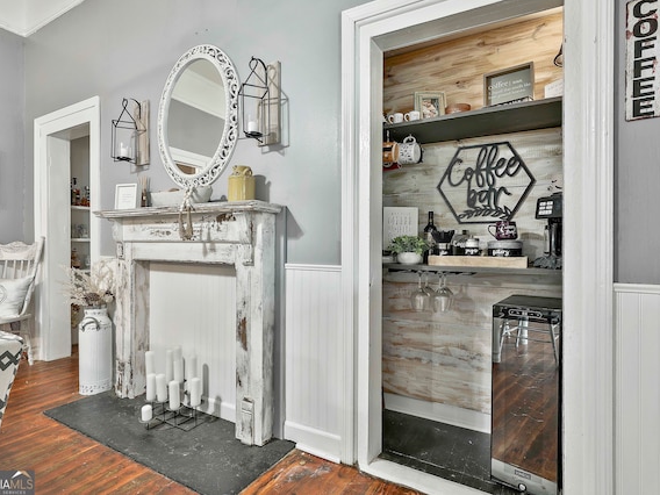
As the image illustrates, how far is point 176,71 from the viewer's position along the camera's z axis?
243 centimetres

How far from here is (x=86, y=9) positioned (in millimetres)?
3007

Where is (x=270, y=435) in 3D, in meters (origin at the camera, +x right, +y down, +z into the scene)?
(-0.32, 1.00, 2.01)

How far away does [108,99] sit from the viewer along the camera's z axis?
2840mm

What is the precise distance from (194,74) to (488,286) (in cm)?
222

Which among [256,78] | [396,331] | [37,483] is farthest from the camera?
[396,331]

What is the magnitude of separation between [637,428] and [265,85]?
86.6 inches

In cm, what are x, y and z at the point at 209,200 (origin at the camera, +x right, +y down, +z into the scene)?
(-72, -28, 228)

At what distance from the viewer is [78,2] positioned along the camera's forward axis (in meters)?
3.06

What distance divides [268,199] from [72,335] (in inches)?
136

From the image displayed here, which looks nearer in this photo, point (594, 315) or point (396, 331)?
point (594, 315)

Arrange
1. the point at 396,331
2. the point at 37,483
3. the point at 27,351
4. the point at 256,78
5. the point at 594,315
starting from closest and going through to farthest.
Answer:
the point at 594,315, the point at 37,483, the point at 256,78, the point at 396,331, the point at 27,351

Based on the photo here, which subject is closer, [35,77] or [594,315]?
[594,315]

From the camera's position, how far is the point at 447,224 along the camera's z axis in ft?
7.81

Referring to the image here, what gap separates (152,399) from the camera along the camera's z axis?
225 cm

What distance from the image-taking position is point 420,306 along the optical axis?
2.20 meters

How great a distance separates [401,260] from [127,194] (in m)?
1.89

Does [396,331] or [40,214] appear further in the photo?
[40,214]

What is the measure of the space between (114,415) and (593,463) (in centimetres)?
241

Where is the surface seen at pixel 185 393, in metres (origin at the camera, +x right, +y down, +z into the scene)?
(-0.92, 0.92, 2.40)

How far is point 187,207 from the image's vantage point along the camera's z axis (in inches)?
81.6

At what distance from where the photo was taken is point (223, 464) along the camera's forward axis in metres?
1.78

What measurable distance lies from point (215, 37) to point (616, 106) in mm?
2089
